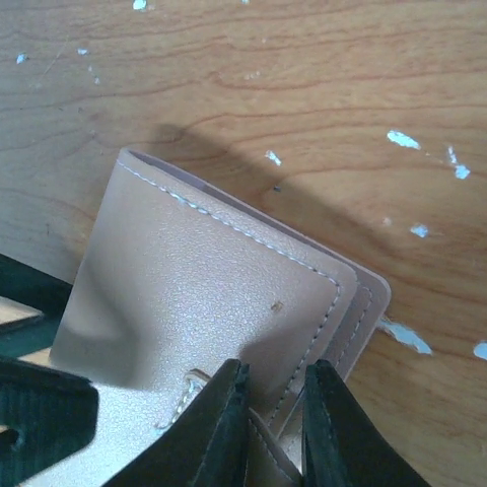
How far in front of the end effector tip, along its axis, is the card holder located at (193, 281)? ~1.2 centimeters
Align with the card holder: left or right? left
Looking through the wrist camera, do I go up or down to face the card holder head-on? up
